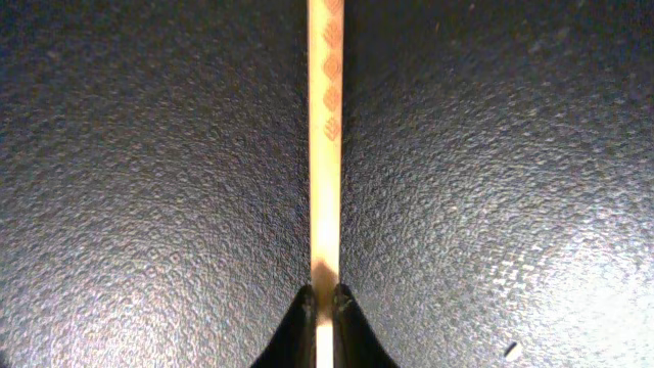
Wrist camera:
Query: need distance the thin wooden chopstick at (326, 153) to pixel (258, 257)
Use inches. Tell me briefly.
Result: Estimated: 1.5 inches.
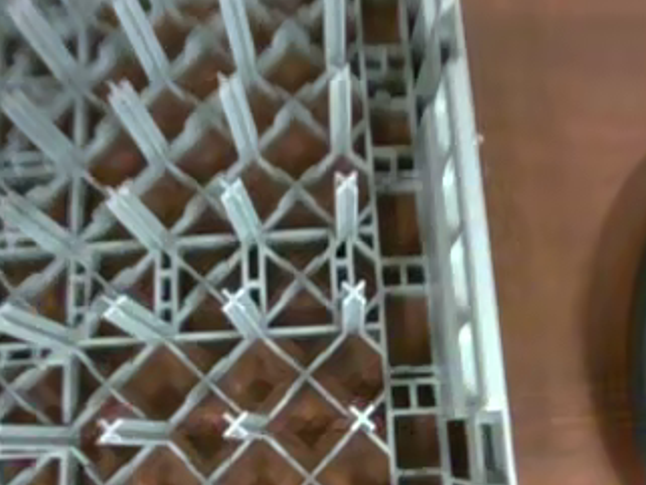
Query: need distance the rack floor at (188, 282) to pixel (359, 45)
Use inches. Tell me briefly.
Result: Estimated: 7.0 inches.
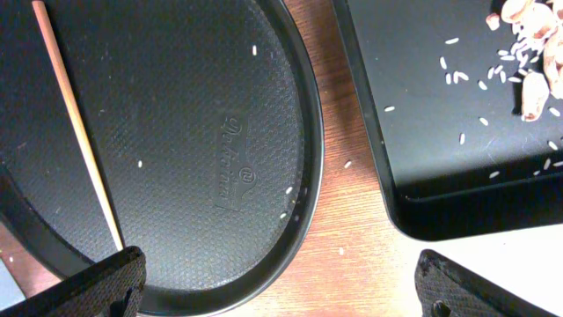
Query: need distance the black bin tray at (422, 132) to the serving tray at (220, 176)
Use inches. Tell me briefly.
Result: Estimated: 6.2 inches.
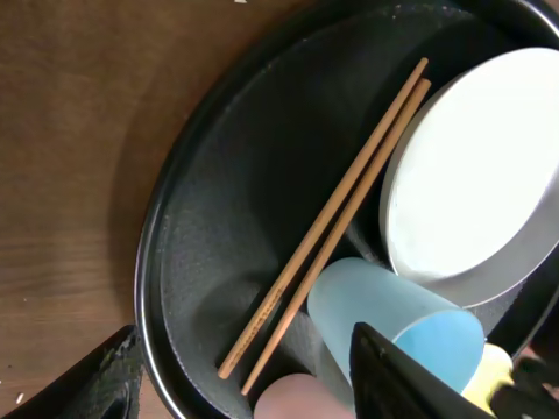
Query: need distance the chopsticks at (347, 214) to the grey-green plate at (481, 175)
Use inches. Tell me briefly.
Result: Estimated: 4.6 inches.
